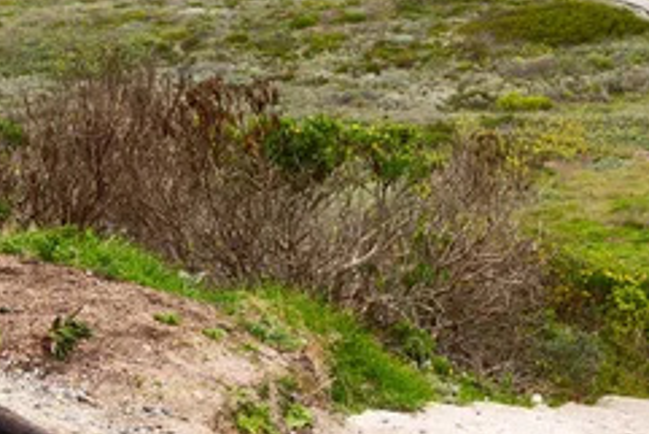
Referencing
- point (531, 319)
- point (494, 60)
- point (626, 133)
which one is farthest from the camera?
point (494, 60)

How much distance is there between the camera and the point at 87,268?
12658 mm

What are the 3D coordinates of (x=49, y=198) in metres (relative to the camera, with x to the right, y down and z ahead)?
(-2.78, -0.19, 15.11)

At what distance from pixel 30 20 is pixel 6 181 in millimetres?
33465

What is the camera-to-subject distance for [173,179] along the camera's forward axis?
48.5 ft

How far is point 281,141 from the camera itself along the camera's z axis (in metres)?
15.6

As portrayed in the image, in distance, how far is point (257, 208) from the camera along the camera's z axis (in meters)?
14.2

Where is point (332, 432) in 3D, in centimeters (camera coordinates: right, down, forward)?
(6, 159, 1097)

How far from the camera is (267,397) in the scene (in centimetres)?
1098

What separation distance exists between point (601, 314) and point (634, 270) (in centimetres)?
317

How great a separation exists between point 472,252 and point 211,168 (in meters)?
2.74

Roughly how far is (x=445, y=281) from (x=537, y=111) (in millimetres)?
18996

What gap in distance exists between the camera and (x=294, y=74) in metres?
38.4

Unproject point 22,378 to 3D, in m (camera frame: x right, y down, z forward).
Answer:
(-2.05, 1.10, 10.17)

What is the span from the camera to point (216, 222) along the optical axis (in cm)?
1426

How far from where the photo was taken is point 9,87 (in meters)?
35.5

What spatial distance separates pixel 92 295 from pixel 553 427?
12.7ft

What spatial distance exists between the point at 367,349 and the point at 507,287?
2583 millimetres

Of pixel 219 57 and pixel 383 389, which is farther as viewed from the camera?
pixel 219 57

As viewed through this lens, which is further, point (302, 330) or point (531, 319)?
point (531, 319)

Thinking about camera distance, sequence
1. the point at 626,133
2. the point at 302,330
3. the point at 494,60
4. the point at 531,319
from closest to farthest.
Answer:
the point at 302,330 < the point at 531,319 < the point at 626,133 < the point at 494,60

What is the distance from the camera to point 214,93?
15.6m
